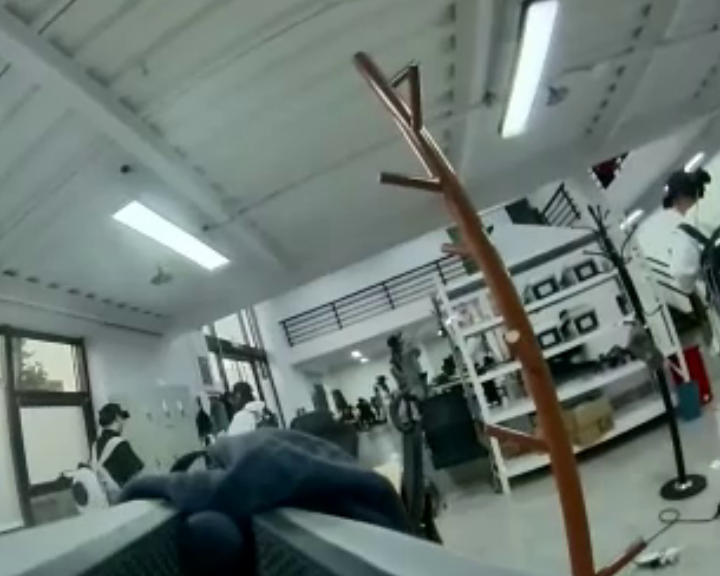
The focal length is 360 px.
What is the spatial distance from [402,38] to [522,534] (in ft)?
9.884

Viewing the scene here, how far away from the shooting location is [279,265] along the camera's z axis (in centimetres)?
371.8

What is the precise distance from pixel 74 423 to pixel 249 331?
9.385 ft

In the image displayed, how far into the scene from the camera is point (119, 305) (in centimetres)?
328.9

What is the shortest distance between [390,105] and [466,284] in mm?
2963

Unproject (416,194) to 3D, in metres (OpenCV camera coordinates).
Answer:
(0.589, -0.933, 3.761)

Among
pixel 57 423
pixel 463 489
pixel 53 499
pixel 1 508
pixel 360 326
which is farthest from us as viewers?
pixel 360 326

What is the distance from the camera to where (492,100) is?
8.782 ft

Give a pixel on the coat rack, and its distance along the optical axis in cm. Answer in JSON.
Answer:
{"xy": [527, 343], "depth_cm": 46.9}

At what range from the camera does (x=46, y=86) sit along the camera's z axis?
0.995m

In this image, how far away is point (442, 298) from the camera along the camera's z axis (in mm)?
3318

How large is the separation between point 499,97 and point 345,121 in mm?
1289

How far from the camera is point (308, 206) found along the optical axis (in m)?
3.154

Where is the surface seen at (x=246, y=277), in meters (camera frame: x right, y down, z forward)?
(-1.296, -0.139, 4.037)

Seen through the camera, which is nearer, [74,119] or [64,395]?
[74,119]

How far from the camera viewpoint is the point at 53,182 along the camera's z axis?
1583 millimetres

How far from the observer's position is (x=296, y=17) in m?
1.556

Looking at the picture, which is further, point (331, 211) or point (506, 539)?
point (331, 211)
